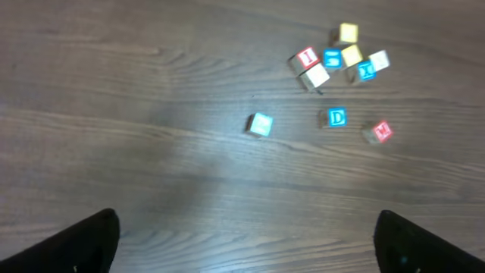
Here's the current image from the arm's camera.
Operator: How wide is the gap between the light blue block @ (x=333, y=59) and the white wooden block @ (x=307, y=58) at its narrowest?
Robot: 0.9 cm
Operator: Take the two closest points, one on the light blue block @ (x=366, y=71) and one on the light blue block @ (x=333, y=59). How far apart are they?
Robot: 3.0 cm
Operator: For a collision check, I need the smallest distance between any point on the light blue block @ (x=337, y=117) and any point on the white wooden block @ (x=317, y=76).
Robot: 4.0 cm
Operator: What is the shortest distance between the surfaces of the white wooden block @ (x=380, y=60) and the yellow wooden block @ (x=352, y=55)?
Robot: 1.3 cm
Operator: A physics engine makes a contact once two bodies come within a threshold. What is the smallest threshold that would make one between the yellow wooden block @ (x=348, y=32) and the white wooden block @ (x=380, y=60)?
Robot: 3.4 cm
